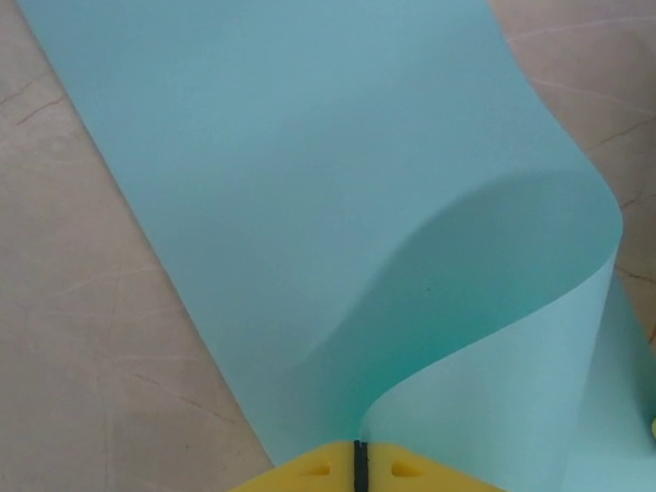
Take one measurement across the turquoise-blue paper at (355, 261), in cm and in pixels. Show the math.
Real span ≈ 9.8 cm
Endpoints: (207, 343), (572, 142)
Span in the image = √((572 − 207)² + (343 − 142)²) = 417 px
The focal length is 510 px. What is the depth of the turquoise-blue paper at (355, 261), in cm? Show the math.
Depth = focal length × real span / span in the image = 510 × 9.8 / 417 = 12.0 cm
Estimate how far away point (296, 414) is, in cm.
10.9
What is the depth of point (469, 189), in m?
0.119
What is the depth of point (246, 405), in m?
0.107
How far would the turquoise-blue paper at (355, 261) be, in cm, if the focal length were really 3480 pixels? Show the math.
Depth = focal length × real span / span in the image = 3480 × 9.8 / 417 = 81.8 cm
